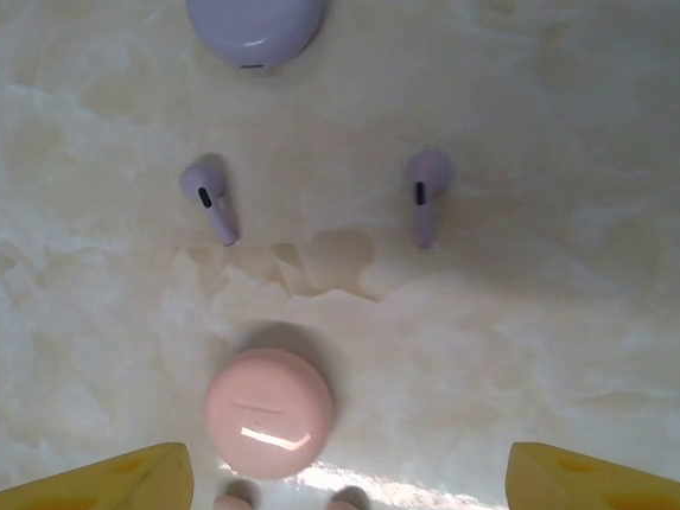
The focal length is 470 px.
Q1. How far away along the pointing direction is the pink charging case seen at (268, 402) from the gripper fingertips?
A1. around 65 mm

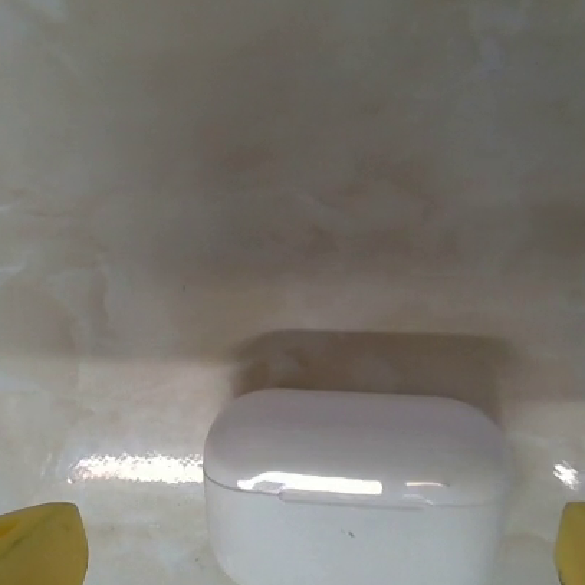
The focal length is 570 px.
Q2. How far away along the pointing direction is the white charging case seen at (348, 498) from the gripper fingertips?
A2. around 11 mm

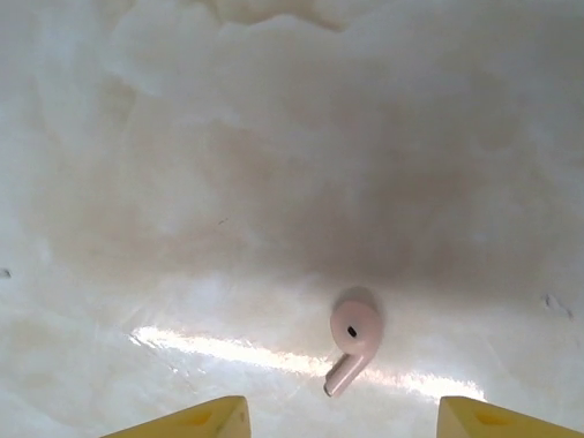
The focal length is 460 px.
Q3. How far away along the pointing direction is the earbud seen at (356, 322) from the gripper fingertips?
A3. around 52 mm

